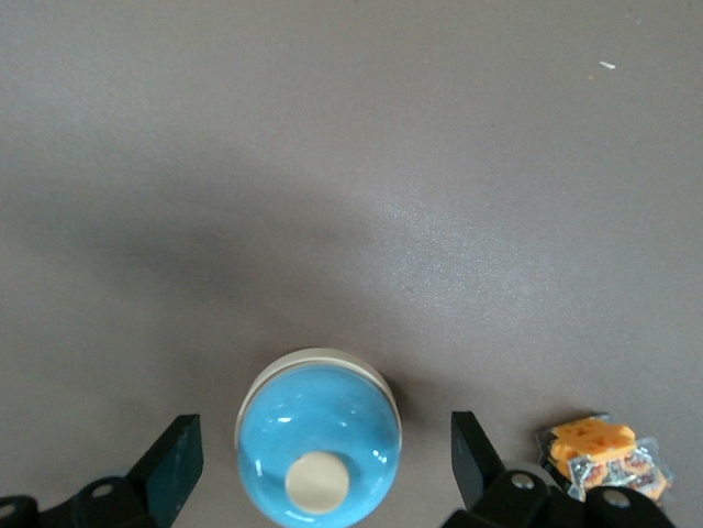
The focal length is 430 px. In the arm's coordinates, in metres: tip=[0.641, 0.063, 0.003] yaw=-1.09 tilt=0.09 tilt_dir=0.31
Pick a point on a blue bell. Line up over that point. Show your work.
Blue bell: pixel (319, 452)
Spot straight below the gripper: (326, 420)
Error right in the image ≈ 0.000 m
Error up in the image ≈ 0.002 m
Image right, in the arm's axes = (cos(yaw), sin(yaw)) = (cos(-1.09), sin(-1.09)) = (0.462, -0.887)
Image up, in the arm's axes = (-sin(yaw), cos(yaw)) = (0.887, 0.462)
Move = error right × image right + error up × image up = 0.000 × (0.462, -0.887) + 0.002 × (0.887, 0.462) = (0.002, 0.001) m
Target = tip + move = (0.641, 0.063) + (0.002, 0.001) = (0.643, 0.064) m
Length of the move = √(0.002² + 0.001²) = 0.002 m
Lined up already (within 0.02 m)? 0.002 < 0.02, so yes
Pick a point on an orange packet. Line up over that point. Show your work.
Orange packet: pixel (599, 452)
Spot straight below the gripper: (326, 420)
Error right in the image ≈ 0.098 m
Error up in the image ≈ -0.007 m
Image right, in the arm's axes = (cos(yaw), sin(yaw)) = (cos(-1.09), sin(-1.09)) = (0.462, -0.887)
Image up, in the arm's axes = (-sin(yaw), cos(yaw)) = (0.887, 0.462)
Move = error right × image right + error up × image up = 0.098 × (0.462, -0.887) + (-0.007) × (0.887, 0.462) = (0.039, -0.090) m
Target = tip + move = (0.641, 0.063) + (0.039, -0.090) = (0.680, -0.027) m
Length of the move = √(0.039² + (-0.090)²) = 0.098 m
Lined up already (within 0.02 m)? 0.098 ≥ 0.02, so no
